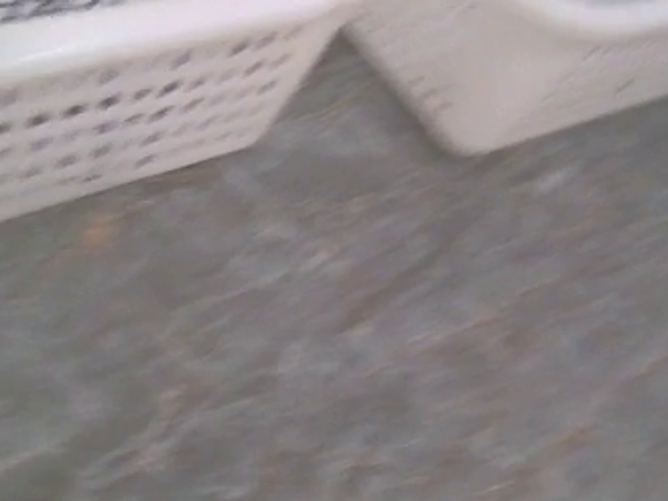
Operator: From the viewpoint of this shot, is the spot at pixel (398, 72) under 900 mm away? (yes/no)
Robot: Yes.
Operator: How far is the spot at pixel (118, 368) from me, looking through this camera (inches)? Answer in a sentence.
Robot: In this image, the depth of the spot at pixel (118, 368) is roughly 10 in.
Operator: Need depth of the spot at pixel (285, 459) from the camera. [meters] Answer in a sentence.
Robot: The camera is separated from the spot at pixel (285, 459) by 0.25 m.
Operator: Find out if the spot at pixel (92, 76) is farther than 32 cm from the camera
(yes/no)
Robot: No.
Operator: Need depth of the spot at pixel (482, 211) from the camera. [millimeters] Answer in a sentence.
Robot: From where the picture was taken, the spot at pixel (482, 211) is about 346 mm away.
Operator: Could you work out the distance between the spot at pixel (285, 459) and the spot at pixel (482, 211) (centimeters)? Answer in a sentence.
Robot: The estimated distance from the spot at pixel (482, 211) to the spot at pixel (285, 459) is 15 cm.
